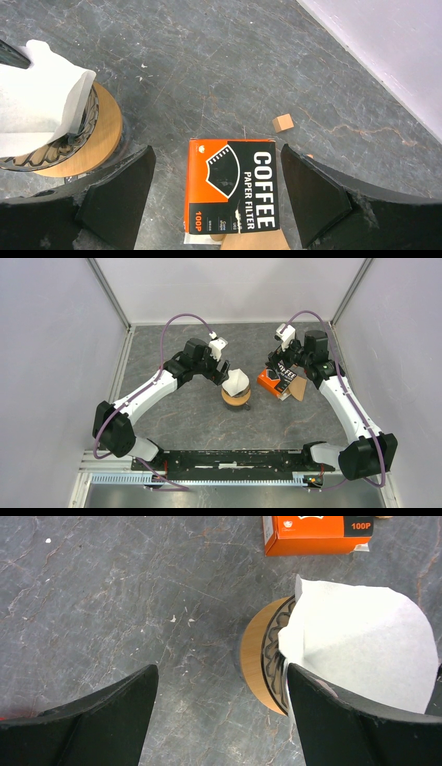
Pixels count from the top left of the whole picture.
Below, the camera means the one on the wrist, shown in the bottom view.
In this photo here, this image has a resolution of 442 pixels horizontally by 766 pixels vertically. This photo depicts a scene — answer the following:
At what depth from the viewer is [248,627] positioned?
0.219m

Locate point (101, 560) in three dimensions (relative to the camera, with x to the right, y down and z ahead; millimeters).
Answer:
(-172, -115, 313)

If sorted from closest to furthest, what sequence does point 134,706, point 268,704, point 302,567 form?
1. point 134,706
2. point 268,704
3. point 302,567

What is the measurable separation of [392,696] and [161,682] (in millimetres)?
260

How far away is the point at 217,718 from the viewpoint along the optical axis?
0.317m

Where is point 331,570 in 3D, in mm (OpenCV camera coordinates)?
(163, -108, 342)

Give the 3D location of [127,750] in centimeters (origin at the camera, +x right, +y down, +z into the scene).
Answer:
(-4.4, 4.9, 10.1)

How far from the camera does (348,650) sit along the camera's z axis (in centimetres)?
14.5

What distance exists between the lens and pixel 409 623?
141 millimetres

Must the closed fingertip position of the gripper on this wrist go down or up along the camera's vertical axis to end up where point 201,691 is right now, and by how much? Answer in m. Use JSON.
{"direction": "down", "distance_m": 0.052}

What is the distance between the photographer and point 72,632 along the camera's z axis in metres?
0.306

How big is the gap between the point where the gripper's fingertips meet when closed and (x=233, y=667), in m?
0.174

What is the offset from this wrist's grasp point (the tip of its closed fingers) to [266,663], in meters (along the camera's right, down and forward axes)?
(0.032, -0.003, 0.011)

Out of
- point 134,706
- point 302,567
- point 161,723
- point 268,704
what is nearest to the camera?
point 134,706

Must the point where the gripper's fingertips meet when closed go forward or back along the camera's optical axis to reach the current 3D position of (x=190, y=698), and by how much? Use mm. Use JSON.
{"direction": "forward", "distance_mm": 166}

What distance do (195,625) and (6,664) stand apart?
0.256 meters

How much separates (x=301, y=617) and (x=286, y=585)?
213mm

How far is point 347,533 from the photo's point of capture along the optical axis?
0.945ft

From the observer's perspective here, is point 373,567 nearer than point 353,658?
No

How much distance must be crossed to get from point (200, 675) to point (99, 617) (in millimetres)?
161

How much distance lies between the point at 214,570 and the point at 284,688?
0.229 metres

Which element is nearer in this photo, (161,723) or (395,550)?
(161,723)

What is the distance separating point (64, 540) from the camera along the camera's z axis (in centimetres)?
31.0

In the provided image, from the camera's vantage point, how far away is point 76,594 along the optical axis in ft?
1.011

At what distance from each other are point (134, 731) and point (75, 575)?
0.291 m

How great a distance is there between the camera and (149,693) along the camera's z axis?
0.131m

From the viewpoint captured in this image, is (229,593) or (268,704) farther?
(229,593)
